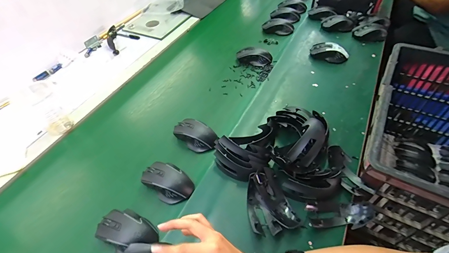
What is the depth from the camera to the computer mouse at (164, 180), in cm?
52.9
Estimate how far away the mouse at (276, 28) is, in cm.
92.0
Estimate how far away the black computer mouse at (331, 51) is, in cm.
79.1
